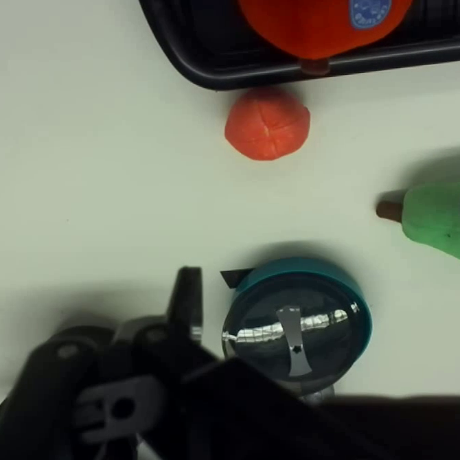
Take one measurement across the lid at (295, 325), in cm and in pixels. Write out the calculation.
Real size ~ 10.9 cm
Opposite edges: (237, 293), (356, 358)
Size in pixels = sqrt((356 - 237)**2 + (358 - 293)**2) = 136 px
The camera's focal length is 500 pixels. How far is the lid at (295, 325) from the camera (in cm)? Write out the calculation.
Distance from the camera = focal length * real size / size in pixels = 500 * 10.9 / 136 = 40.1 cm
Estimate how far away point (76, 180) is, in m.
0.377
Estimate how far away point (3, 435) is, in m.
0.086
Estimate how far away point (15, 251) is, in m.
0.412
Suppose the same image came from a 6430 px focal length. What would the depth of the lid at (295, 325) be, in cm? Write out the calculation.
Distance from the camera = focal length * real size / size in pixels = 6430 * 10.9 / 136 = 515.3 cm
